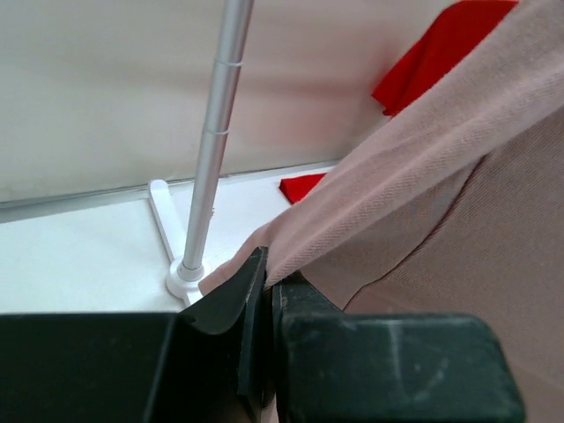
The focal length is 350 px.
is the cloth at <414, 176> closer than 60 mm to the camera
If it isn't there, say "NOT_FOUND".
No.
